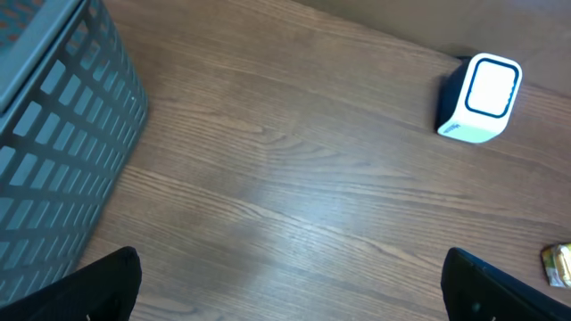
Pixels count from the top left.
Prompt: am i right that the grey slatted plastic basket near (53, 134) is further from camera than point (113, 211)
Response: no

